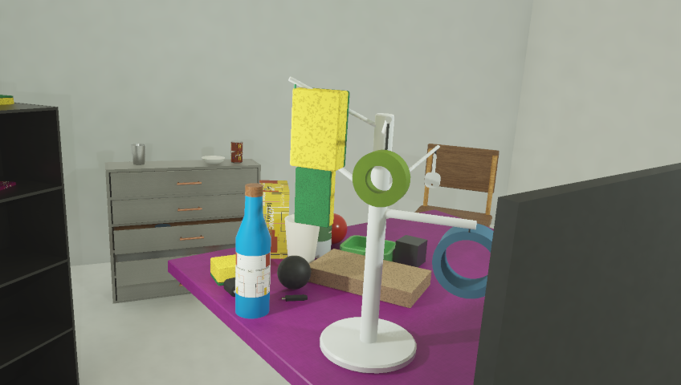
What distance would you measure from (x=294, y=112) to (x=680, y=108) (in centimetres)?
324.5

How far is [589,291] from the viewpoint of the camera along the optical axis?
541 mm

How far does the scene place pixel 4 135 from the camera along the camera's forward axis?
182.8 centimetres

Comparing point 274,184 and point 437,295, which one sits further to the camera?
point 274,184

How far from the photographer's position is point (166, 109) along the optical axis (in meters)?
3.157

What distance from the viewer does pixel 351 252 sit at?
1171mm

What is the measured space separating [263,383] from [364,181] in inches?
68.70

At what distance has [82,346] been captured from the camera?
2.289 metres

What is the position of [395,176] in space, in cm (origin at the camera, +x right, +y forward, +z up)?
(6.1, 56.8, 1.8)

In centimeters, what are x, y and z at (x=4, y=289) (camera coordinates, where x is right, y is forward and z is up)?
(-126.9, 193.7, -36.8)

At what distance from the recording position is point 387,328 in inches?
33.57

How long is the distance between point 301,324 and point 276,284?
0.561 ft

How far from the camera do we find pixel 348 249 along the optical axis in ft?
3.846

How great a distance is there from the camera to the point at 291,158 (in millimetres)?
712

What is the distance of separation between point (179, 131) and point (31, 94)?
0.813 m

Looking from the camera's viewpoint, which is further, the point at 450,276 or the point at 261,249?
the point at 261,249

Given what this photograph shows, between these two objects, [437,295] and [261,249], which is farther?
[437,295]
